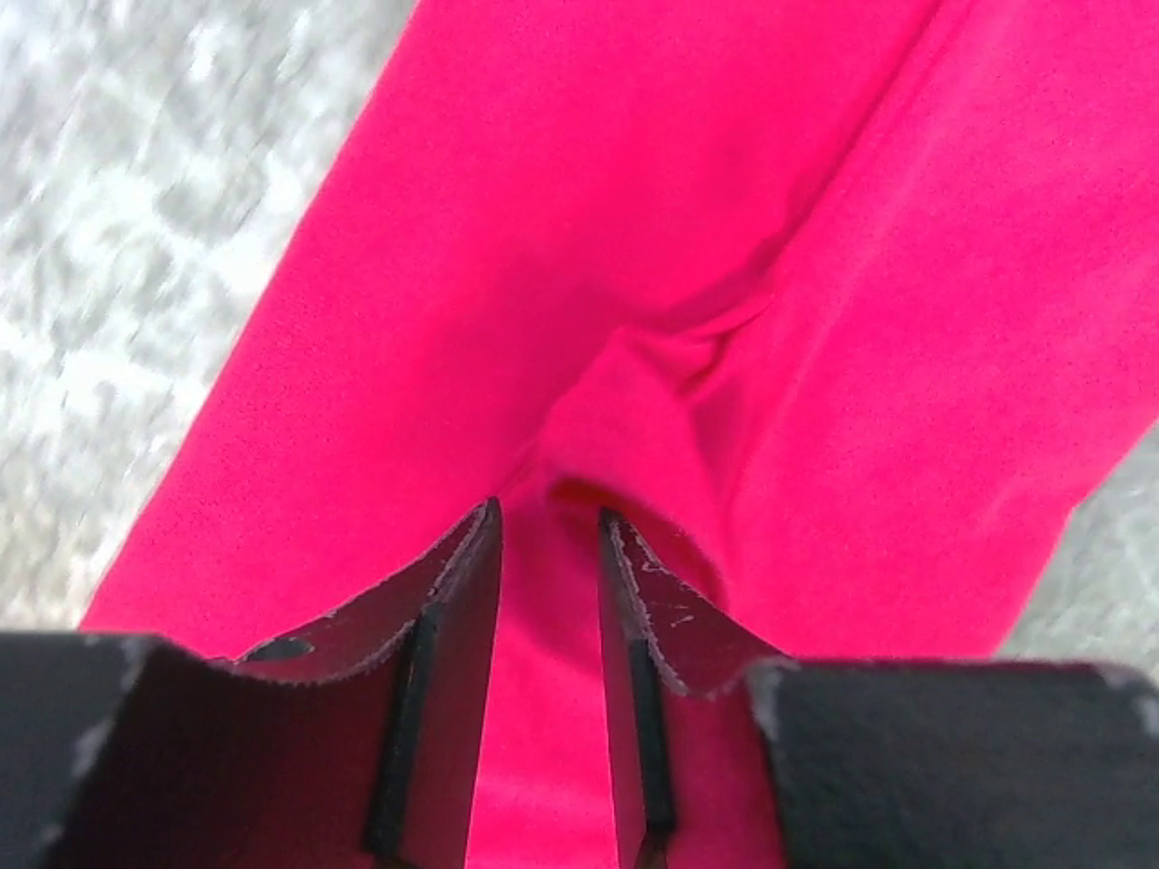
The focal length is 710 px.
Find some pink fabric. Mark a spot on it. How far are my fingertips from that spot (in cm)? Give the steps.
Where the fingertips would meet: pixel (548, 523), depth ≈ 14.9 cm
Pink fabric: pixel (783, 279), depth ≈ 16.5 cm
Ahead = object depth - fingertip depth = 16.5 - 14.9 = 1.6 cm
Right of the fingertips ≈ 5.4 cm
Down from the fingertips ≈ -5.5 cm
Distance = √(ahead² + right² + down²) = √(1.6² + 5.4² + (-5.5)²) = 7.9 cm
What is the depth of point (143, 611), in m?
0.178
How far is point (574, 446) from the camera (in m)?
0.162
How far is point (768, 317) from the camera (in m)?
0.165
